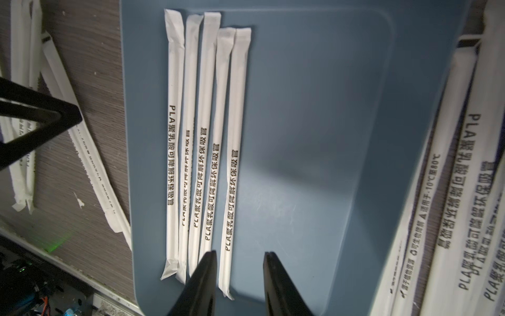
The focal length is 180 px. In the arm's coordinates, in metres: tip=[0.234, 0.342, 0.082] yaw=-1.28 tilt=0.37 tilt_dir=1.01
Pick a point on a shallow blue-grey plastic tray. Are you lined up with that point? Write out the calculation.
Shallow blue-grey plastic tray: pixel (348, 66)
Spot straight below the gripper: (264, 207)
Offset right in the image ≈ 0.056 m
Offset up in the image ≈ 0.102 m
Image right, in the arm's axes = (cos(yaw), sin(yaw)) = (cos(-1.28), sin(-1.28)) = (0.287, -0.958)
Image up, in the arm's axes = (-sin(yaw), cos(yaw)) = (0.958, 0.287)
Move = offset right × image right + offset up × image up = 0.056 × (0.287, -0.958) + 0.102 × (0.958, 0.287) = (0.114, -0.024) m
Goal = tip + move = (0.234, 0.342) + (0.114, -0.024) = (0.348, 0.318) m
Distance to move = √(0.114² + (-0.024)²) = 0.116 m
Lined up (within 0.02 m)? 0.116 ≥ 0.02, so no
